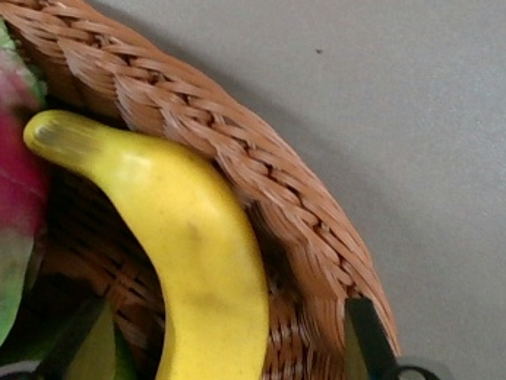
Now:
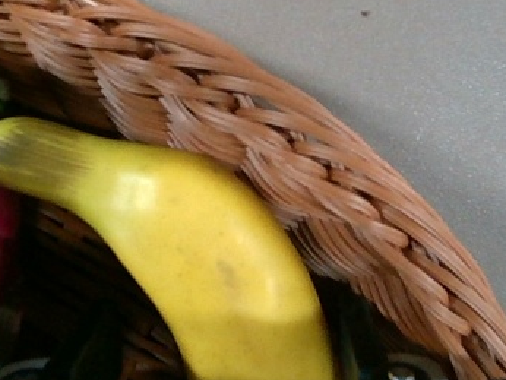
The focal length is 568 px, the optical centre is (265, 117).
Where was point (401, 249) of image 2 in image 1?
[312, 226]
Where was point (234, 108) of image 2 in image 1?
[210, 123]
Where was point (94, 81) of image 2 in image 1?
[113, 90]
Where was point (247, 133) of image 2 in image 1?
[217, 141]
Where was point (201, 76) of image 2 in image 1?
[189, 99]
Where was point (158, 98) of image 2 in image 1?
[158, 109]
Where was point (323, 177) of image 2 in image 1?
[266, 174]
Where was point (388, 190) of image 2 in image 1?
[308, 188]
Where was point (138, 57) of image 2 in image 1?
[147, 82]
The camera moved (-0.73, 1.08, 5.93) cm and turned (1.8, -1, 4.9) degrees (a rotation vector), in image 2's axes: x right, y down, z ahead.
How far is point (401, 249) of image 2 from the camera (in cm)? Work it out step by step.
Match in image 1: (312, 226)
Lens distortion: small
With the camera's turn undone = (312, 226) rotated by (-1.8, 1, -4.9) degrees = (332, 240)
Parallax in x = 332 - 401 = -69 px
Pixels from centre = 332 - 265 = 67 px
Depth = (focal length · move right - pixels from centre · move ahead) / parallax = (568 · (-0.73) - 67 · 5.93) / (-69) = (-414.64 - 397.31) / (-69) = -811.95 / (-69) = 11.8 cm
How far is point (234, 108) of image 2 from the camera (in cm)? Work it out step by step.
Match in image 1: (210, 123)
Lens distortion: small
With the camera's turn undone = (210, 123) rotated by (-1.8, 1, -4.9) degrees = (221, 145)
Parallax in y = 145 - 108 = 37 px
Pixels from centre = 145 - 117 = 28 px
Depth = (focal length · move down - pixels from centre · move ahead) / parallax = (568 · 1.08 - 28 · 5.93) / 37 = (613.44 - 166.04) / 37 = 447.4 / 37 = 12.1 cm
